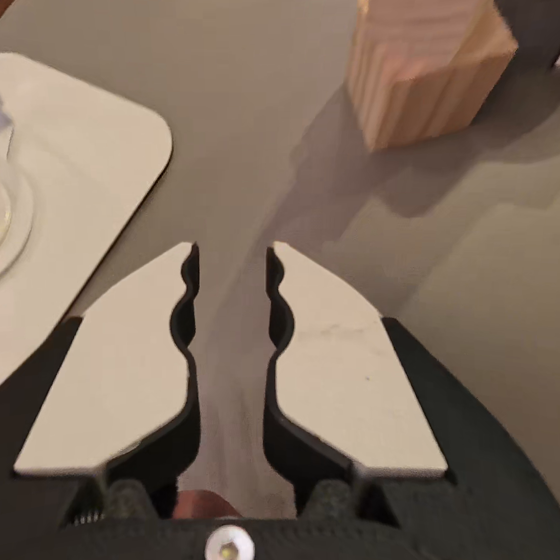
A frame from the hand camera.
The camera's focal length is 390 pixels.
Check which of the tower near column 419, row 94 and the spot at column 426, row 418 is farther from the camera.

the tower near column 419, row 94

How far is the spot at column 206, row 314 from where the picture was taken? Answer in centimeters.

19.3 cm

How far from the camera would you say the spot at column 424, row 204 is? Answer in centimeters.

20.8 cm

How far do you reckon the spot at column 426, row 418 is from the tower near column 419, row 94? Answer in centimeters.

15.5 cm

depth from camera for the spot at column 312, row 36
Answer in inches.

9.6 in

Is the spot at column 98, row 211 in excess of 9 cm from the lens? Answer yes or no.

yes

